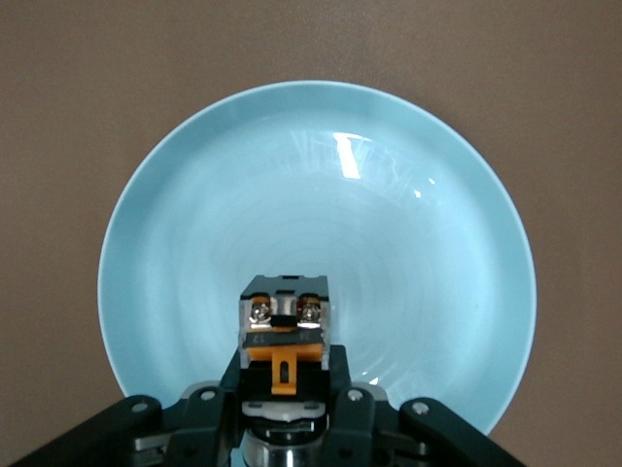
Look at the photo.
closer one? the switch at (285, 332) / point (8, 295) switch at (285, 332)
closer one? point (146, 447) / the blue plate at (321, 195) point (146, 447)
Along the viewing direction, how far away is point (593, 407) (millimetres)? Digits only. 175
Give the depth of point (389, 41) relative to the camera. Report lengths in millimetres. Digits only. 165
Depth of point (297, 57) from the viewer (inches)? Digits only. 6.6
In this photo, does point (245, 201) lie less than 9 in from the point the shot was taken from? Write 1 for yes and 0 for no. 1
